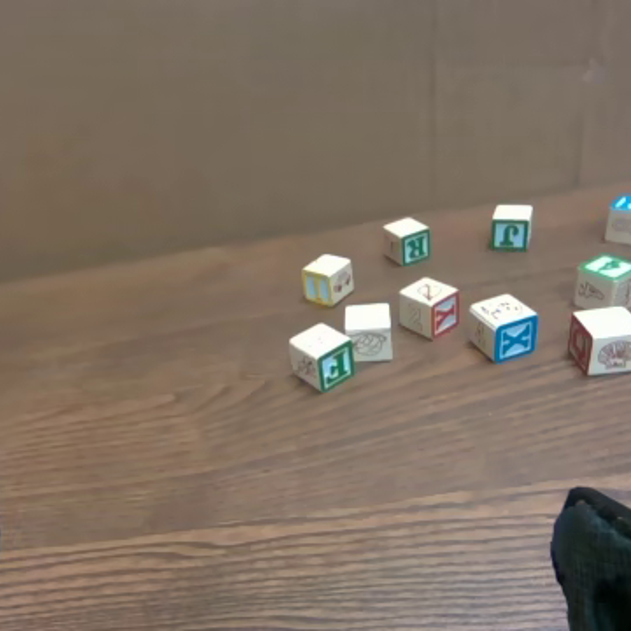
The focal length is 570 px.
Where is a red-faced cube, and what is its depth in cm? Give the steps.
Location: (428, 298)
Edge pixels: (400, 308), (458, 308)
Apparent size = 458 - 400 = 58 px
Real size ≈ 4.0 cm
Distance = focal length * real size / apparent size = 570 * 4.0 / 58 = 39.3 cm
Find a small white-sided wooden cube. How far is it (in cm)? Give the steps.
Location: (607, 330)
Edge pixels: (608, 307), (608, 372)
Apparent size = 372 - 307 = 65 px
Real size ≈ 4.0 cm
Distance = focal length * real size / apparent size = 570 * 4.0 / 65 = 35.1 cm
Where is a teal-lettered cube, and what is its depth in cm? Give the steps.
Location: (509, 239)
Edge pixels: (509, 249), (512, 205)
Apparent size = sqrt((512 - 509)^2 + (249 - 205)^2) = 44 px
Real size ≈ 3.8 cm
Distance = focal length * real size / apparent size = 570 * 3.8 / 44 = 49.2 cm
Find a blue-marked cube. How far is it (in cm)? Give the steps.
Location: (505, 321)
Edge pixels: (470, 336), (536, 320)
Apparent size = sqrt((536 - 470)^2 + (336 - 320)^2) = 68 px
Real size ≈ 4.2 cm
Distance = focal length * real size / apparent size = 570 * 4.2 / 68 = 35.2 cm
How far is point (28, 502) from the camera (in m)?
0.342
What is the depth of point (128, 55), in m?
0.553
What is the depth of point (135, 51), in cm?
55.1
